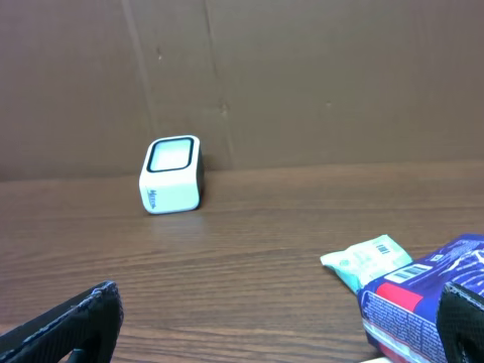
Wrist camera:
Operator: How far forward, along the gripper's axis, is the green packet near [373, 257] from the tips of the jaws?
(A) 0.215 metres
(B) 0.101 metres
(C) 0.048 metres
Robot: A
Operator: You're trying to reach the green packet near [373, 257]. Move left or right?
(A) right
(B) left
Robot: A
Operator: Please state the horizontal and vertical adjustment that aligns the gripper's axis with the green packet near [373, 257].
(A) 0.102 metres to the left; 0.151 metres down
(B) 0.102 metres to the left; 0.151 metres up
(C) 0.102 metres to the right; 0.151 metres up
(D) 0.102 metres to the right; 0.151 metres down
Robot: D
